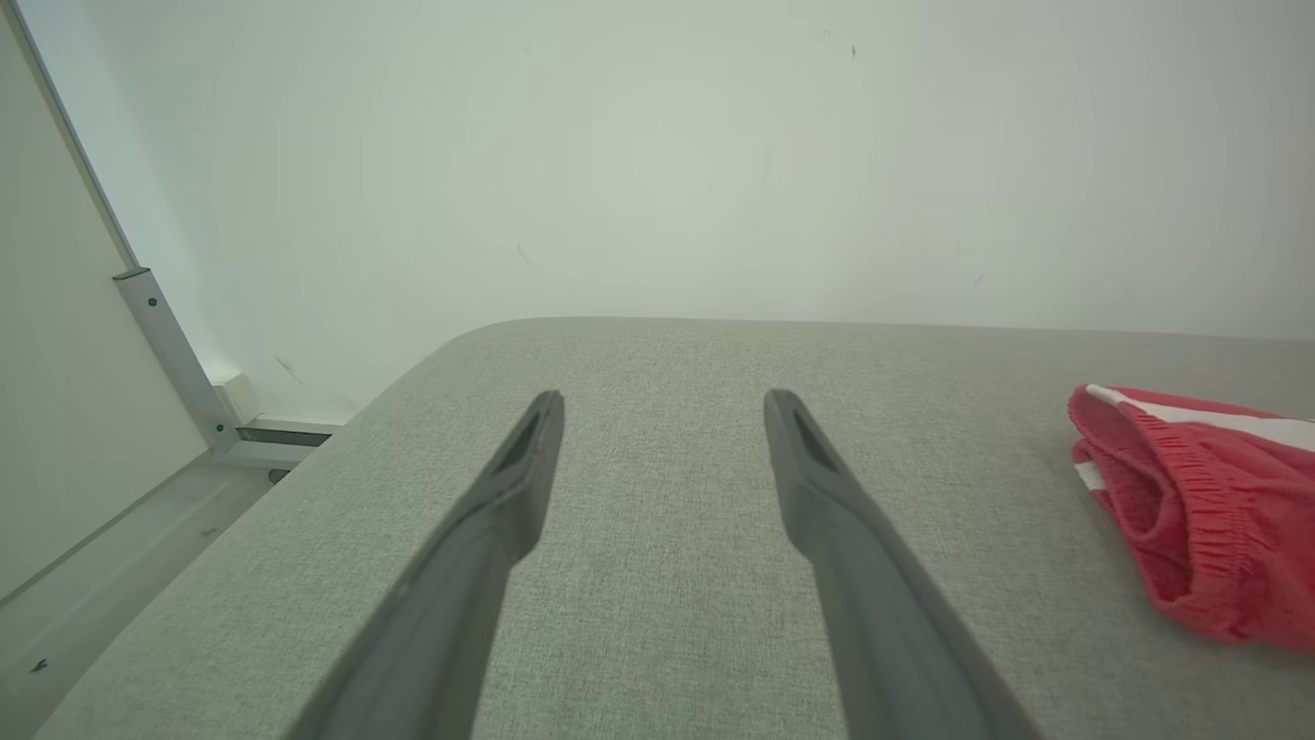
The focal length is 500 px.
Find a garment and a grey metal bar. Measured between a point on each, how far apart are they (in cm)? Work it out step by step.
Garment: at (1194, 466), depth ≈ 21.0 cm
Grey metal bar: at (139, 289), depth ≈ 76.8 cm
Difference in the image plane ≈ 109.6 cm
Depth difference = 76.8 - 21.0 = 55.8 cm
Straight-line distance = √(difference in the image plane² + depth difference²) = √(109.6² + 55.8²) = 123.0 cm
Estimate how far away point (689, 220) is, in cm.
64.1
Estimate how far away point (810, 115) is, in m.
0.56
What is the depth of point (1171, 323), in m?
0.61
